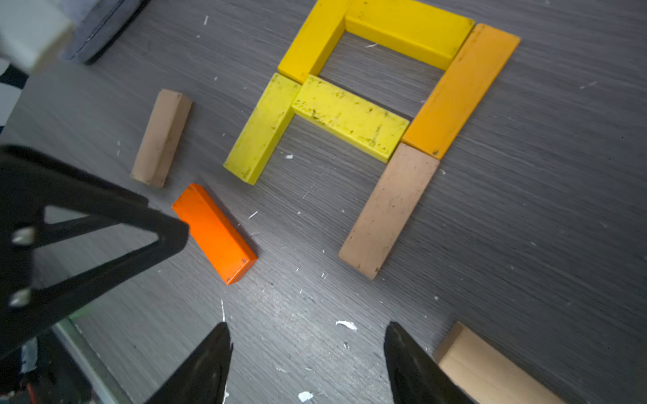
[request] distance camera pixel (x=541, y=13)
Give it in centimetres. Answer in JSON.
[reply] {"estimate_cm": 16.0}
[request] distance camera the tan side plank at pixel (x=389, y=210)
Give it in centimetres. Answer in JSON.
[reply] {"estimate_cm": 15.7}
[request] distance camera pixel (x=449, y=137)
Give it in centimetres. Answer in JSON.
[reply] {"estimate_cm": 15.2}
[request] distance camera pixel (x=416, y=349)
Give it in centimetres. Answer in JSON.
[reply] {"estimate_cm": 7.5}
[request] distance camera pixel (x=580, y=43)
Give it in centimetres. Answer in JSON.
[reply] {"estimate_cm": 15.1}
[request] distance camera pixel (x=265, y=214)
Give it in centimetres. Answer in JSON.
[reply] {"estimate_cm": 19.8}
